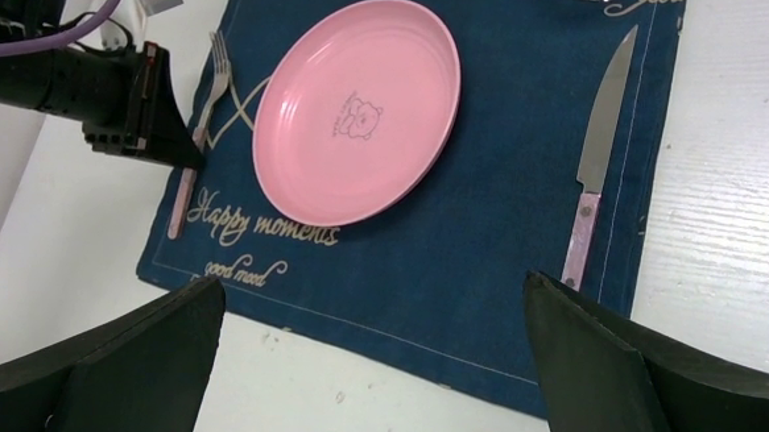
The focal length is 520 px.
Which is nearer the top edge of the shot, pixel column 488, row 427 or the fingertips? The fingertips.
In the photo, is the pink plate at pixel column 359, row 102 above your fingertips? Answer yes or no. Yes.
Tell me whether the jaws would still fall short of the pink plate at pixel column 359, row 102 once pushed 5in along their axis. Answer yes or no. Yes.
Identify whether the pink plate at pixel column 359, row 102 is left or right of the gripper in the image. left
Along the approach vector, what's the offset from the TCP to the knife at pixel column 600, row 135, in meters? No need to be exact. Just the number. 0.17
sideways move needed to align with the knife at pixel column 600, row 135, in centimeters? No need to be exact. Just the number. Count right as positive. +14
